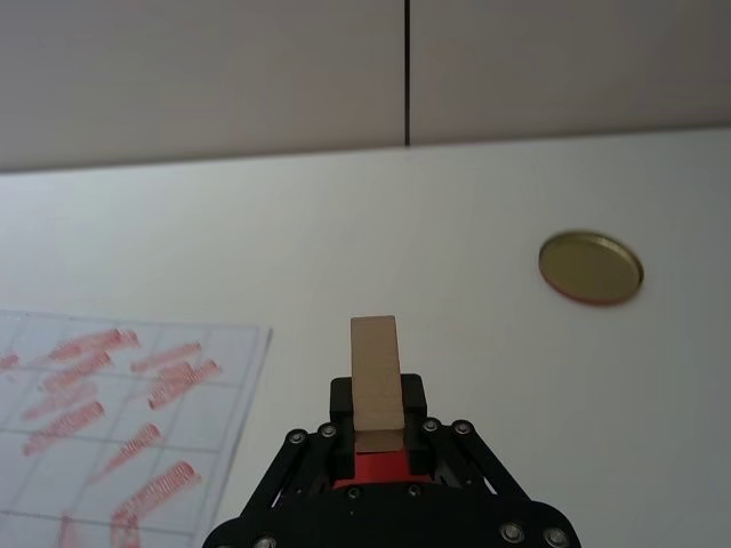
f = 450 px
<question>How far is pixel (642, 476) located from the brass-coloured disc at (589, 266) in cm?</question>
<answer>14.0 centimeters</answer>
<question>From the camera, how far is the stamp at (377, 372) in cm?</question>
<answer>16.7 centimeters</answer>
<question>What distance is the brass-coloured disc at (589, 266) from the camera at in cm?</question>
<answer>31.2 centimeters</answer>
<question>So which is further, pixel (23, 510) or pixel (343, 148)?</question>
<answer>Pixel (343, 148)</answer>
<question>Figure out whether pixel (544, 90) or pixel (385, 391) is nearer the camera.</question>
<answer>Pixel (385, 391)</answer>
